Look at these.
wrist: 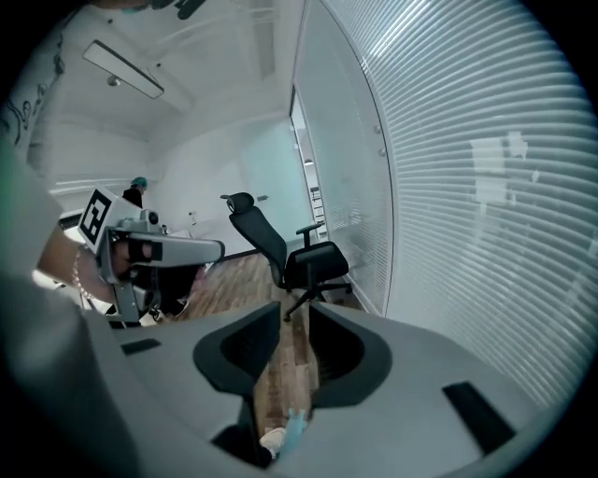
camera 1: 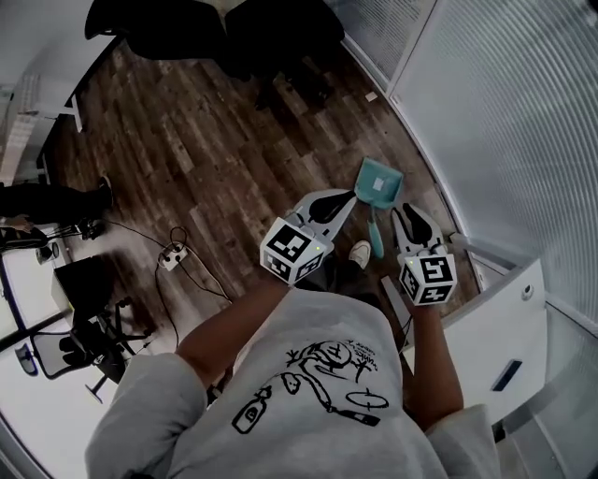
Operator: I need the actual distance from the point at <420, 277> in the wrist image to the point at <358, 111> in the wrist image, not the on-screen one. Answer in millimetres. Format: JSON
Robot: {"estimate_mm": 838}
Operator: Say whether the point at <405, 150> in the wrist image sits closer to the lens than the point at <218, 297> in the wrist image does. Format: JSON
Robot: {"estimate": true}
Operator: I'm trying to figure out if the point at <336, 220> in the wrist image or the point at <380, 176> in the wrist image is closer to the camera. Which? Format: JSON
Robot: {"estimate": "point at <380, 176> in the wrist image"}
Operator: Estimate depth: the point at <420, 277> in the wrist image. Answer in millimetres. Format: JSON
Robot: {"estimate_mm": 470}
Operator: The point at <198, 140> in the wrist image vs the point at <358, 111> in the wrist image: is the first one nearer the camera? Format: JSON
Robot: {"estimate": false}
